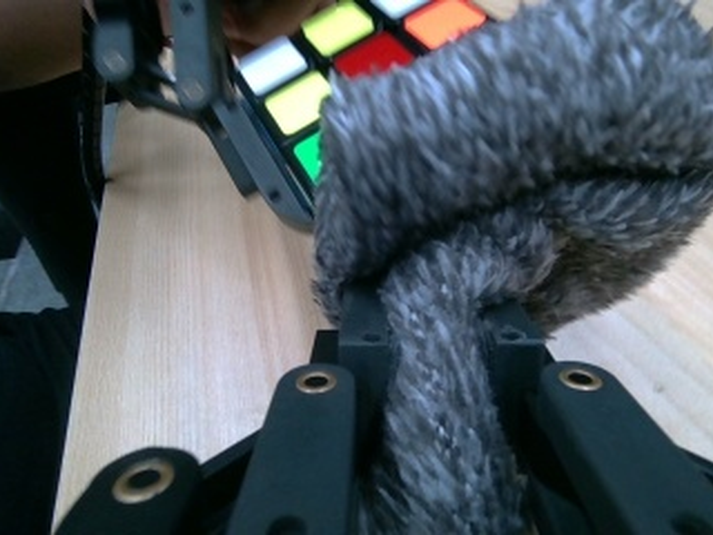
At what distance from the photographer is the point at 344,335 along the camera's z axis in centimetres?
7.8

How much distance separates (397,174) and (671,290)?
0.201 metres

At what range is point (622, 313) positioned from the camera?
21.3 centimetres

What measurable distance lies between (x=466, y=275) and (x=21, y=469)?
0.245 m

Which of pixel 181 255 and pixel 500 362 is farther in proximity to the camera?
pixel 181 255

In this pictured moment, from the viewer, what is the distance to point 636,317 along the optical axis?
0.692 ft

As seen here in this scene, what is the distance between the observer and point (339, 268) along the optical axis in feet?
0.292

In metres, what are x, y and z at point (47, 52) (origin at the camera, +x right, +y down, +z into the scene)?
(-0.170, -0.119, 0.275)

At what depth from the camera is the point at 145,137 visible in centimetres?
35.3

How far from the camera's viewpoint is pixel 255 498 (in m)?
0.051

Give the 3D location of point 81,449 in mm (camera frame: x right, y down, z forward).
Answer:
(-110, 73, 198)

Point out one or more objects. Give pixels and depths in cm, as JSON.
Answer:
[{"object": "grey furry cloth", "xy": [533, 168], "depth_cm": 7.5}]

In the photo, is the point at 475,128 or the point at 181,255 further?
the point at 181,255

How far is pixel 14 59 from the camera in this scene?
27.4cm

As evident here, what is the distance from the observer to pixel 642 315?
0.211 metres

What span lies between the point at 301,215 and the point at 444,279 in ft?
0.190

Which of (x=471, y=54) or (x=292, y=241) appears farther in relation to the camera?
(x=292, y=241)
